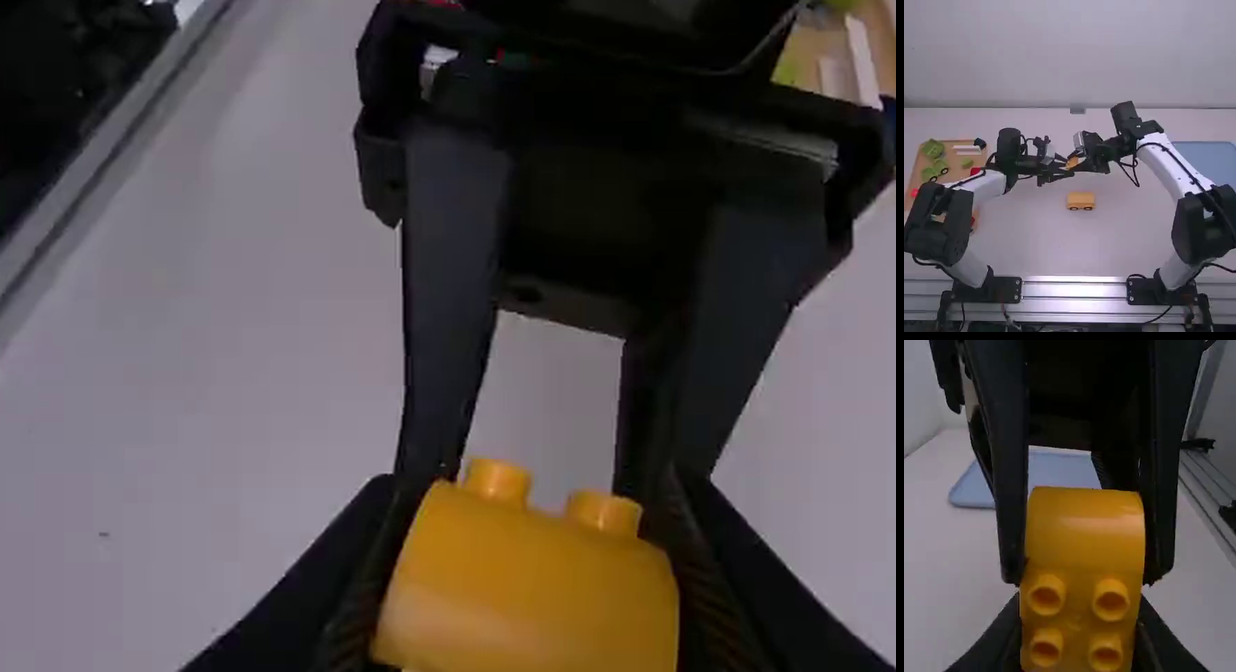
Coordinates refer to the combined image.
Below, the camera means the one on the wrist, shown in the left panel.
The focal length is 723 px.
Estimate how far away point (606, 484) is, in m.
0.337
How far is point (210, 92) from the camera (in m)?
0.483
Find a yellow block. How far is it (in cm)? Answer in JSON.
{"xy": [523, 588], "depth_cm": 7.9}
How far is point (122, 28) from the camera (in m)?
0.439
